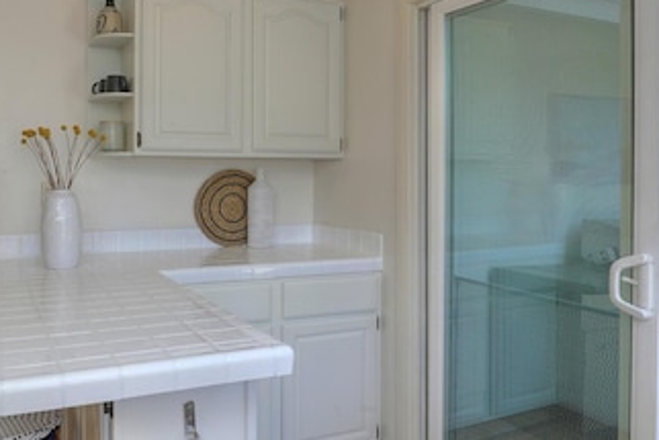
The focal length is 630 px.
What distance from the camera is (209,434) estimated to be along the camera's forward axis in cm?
138

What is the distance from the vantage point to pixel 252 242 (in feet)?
10.0

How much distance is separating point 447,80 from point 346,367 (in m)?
1.27

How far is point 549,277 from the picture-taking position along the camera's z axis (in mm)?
2180

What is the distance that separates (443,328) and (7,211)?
1.91 m

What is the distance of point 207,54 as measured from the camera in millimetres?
2679

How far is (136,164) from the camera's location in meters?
2.88

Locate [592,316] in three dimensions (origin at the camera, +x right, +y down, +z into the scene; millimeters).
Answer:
(782, 288, 2033)

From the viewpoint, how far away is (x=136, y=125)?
100 inches

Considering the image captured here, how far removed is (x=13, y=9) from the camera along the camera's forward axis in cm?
257

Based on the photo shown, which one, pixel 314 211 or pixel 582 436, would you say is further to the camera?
pixel 314 211

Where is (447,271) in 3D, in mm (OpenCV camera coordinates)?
(452, 200, 2579)

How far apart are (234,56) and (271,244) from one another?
935mm

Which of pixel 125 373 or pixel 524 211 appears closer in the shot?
pixel 125 373

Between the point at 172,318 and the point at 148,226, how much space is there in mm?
1473

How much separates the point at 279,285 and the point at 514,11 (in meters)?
1.35

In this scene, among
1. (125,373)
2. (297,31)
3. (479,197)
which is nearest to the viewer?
(125,373)

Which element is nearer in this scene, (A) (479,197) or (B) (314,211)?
(A) (479,197)

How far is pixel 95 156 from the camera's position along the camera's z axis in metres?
2.78

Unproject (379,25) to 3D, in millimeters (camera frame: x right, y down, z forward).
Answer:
(209, -859, 2789)

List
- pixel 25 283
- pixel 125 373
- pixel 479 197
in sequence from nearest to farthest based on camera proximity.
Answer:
pixel 125 373
pixel 25 283
pixel 479 197

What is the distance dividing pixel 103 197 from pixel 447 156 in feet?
5.04

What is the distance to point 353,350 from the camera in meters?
2.77
